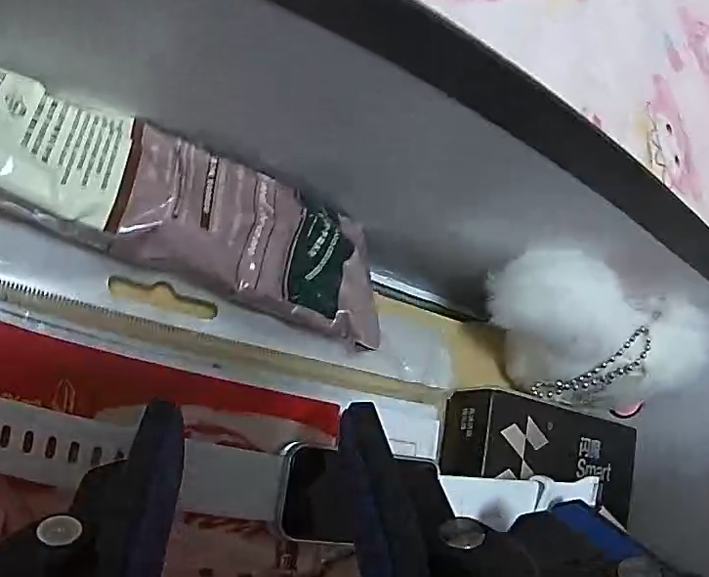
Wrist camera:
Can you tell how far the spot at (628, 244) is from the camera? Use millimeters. 177
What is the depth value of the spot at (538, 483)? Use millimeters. 185
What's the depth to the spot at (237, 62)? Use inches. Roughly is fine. 5
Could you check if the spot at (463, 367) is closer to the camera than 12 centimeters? no
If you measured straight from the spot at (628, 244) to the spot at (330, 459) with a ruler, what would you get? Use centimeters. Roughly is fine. 11
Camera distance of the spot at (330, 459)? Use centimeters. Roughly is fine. 14
